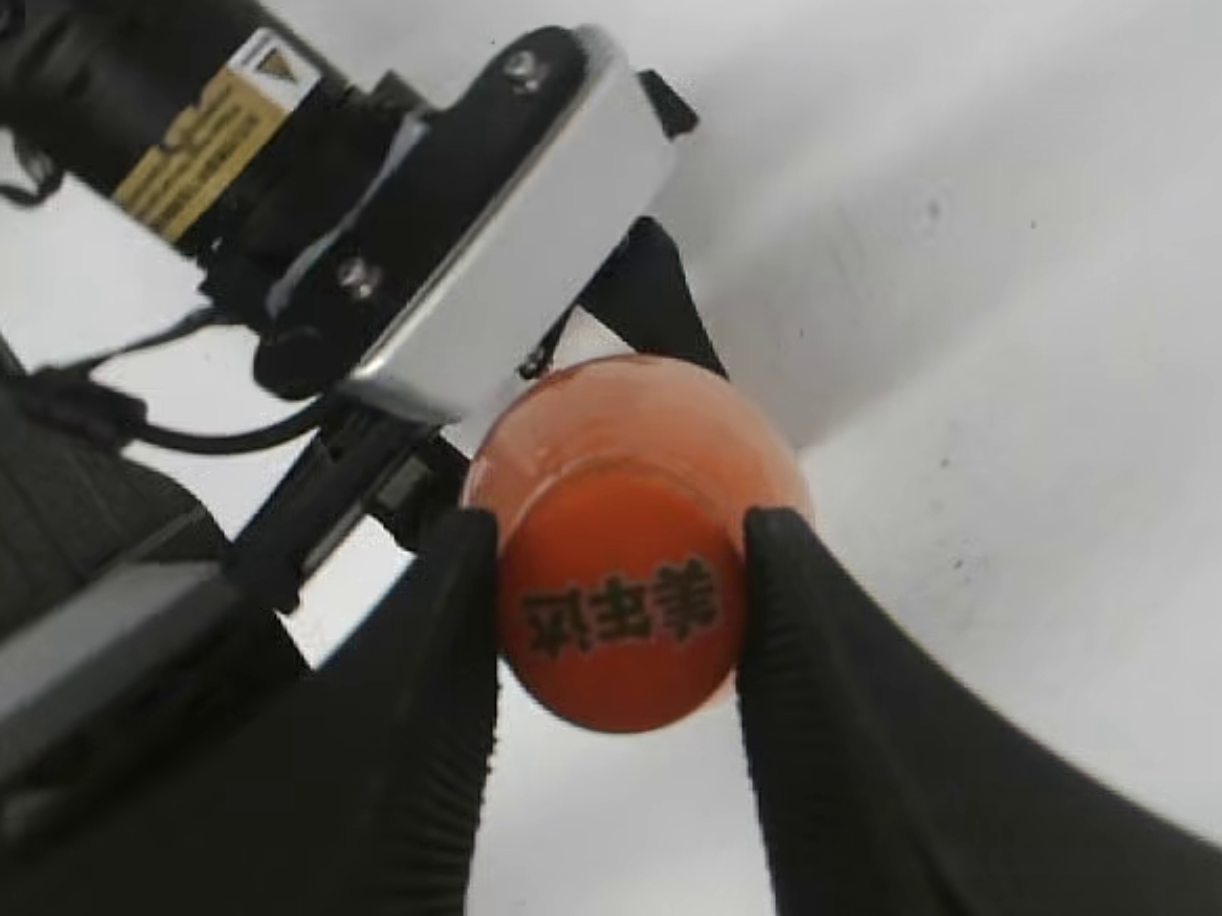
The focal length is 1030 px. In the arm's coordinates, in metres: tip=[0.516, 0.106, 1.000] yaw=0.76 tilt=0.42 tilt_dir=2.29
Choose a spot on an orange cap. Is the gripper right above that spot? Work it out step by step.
Orange cap: pixel (619, 625)
Where the gripper would land: (623, 590)
Error right in the picture ≈ -0.001 m
Error up in the picture ≈ -0.002 m
Picture right, in the arm's axes = (cos(yaw), sin(yaw)) = (cos(0.76), sin(0.76)) = (0.725, 0.689)
Picture up, in the arm's axes = (-sin(yaw), cos(yaw)) = (-0.689, 0.725)
Move = error right * picture right + error up * picture up = -0.001 * (0.725, 0.689) + (-0.002) * (-0.689, 0.725) = (0.001, -0.002) m
Goal = tip + move = (0.516, 0.106) + (0.001, -0.002) = (0.517, 0.104) m
Distance to move = sqrt(0.001^2 + (-0.002)^2) = 0.002 m
Lined up (within 0.02 m)? 0.002 < 0.02, so yes
